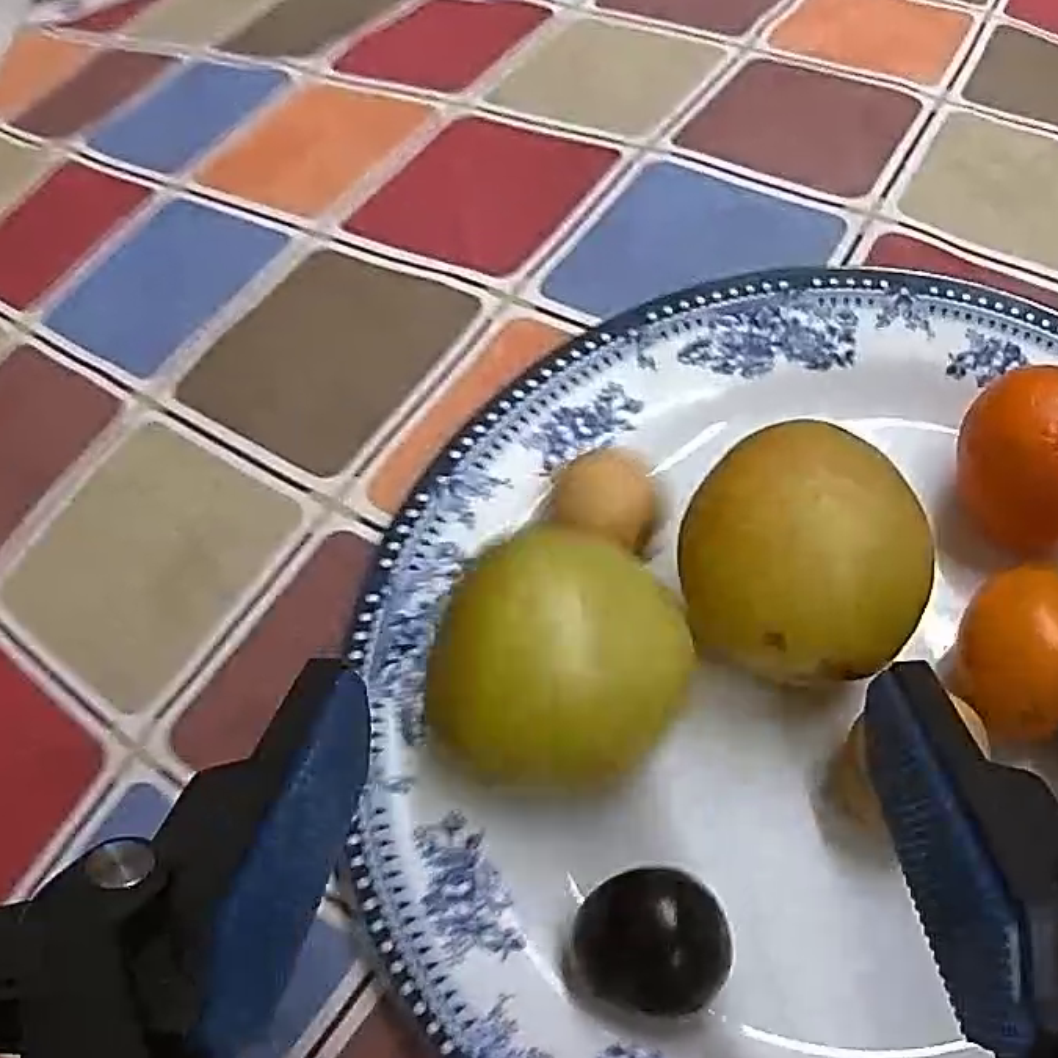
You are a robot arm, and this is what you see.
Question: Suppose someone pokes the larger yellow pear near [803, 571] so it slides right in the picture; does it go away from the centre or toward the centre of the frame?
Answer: Away from the centre

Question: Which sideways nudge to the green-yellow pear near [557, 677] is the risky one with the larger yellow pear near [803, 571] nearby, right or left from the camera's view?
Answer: Right

